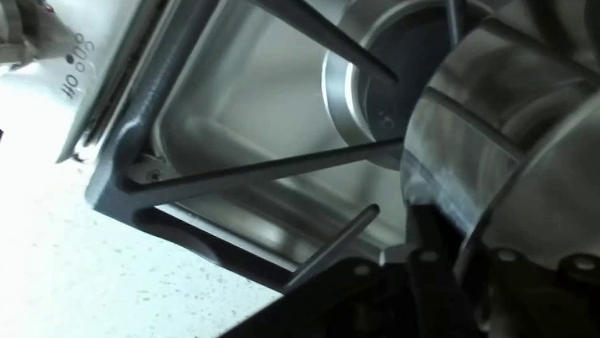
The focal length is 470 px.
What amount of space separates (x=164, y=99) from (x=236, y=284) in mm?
161

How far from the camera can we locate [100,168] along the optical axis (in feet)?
0.82

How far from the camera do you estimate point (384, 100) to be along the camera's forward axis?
26.0cm

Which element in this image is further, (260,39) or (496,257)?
(260,39)

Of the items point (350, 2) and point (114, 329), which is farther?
point (114, 329)

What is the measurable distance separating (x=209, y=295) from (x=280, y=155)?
0.12 m

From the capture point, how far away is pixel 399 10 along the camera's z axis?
0.26 meters

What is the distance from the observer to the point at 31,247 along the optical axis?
0.32 meters

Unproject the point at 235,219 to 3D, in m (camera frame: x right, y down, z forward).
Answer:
(-0.040, 0.031, 0.296)

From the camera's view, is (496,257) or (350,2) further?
(350,2)

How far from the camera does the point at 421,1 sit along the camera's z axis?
258 millimetres

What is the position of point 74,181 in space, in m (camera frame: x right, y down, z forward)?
(-0.134, 0.008, 0.298)

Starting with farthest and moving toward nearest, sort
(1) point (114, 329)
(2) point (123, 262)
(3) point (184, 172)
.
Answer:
(1) point (114, 329)
(2) point (123, 262)
(3) point (184, 172)

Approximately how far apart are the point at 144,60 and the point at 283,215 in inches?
5.13

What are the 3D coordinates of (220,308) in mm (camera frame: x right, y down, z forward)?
(-58, 102, 351)

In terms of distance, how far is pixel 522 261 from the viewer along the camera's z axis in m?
0.12

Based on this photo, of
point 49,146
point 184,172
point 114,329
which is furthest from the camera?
point 114,329

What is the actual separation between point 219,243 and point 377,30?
151 mm

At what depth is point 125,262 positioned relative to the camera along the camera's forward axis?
329 mm

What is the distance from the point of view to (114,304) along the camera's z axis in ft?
1.14

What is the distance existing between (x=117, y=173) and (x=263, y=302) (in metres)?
0.16

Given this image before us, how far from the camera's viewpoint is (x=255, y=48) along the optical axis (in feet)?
0.89

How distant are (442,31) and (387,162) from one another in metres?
0.10
